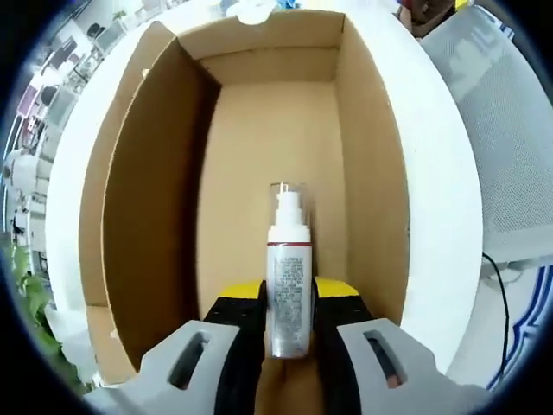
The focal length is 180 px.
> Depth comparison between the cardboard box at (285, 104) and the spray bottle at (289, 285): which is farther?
That's the cardboard box.
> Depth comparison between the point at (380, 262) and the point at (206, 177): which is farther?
That's the point at (206, 177).
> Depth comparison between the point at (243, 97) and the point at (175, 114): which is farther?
That's the point at (243, 97).
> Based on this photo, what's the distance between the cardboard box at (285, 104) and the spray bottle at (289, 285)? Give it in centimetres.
Somewhere around 16.1 centimeters.
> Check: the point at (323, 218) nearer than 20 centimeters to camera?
yes
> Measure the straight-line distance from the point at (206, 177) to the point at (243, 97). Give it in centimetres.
Straight line: 9.5 centimeters.
